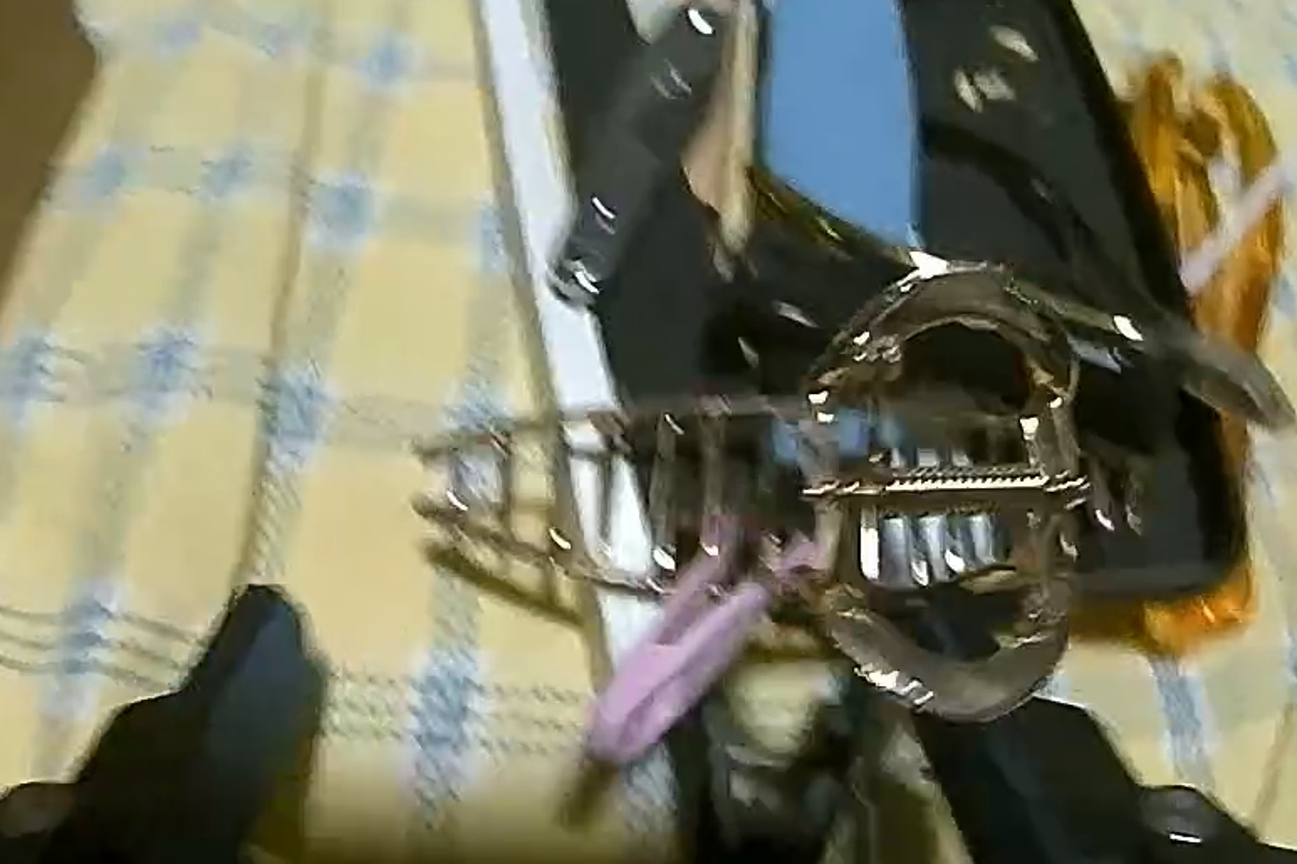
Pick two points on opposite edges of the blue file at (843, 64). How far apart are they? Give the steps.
Actual size ≈ 2.9 cm
Opposite edges: (760, 64), (908, 64)
Apparent size = 908 - 760 = 148 px
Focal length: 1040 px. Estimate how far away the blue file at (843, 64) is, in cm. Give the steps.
Depth = focal length × actual size / apparent size = 1040 × 2.9 / 148 = 20.4 cm
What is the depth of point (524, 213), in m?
0.182
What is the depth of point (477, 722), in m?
0.133
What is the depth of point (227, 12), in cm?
22.2
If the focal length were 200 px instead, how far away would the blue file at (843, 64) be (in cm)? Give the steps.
Depth = focal length × actual size / apparent size = 200 × 2.9 / 148 = 3.9 cm
